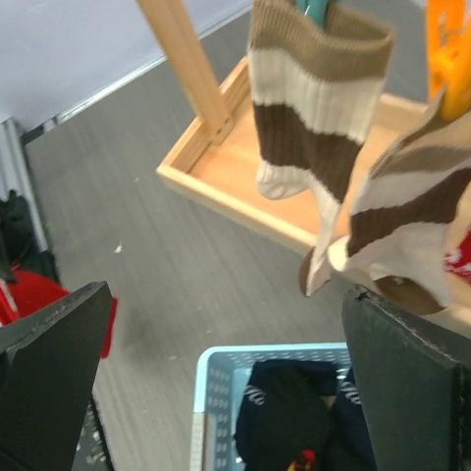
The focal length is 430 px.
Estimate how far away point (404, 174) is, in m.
0.19
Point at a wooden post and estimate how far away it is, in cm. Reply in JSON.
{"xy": [180, 31], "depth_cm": 49.2}
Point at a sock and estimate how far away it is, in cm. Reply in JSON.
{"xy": [402, 215], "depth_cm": 23.6}
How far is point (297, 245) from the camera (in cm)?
52.8
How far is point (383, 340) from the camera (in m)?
0.11
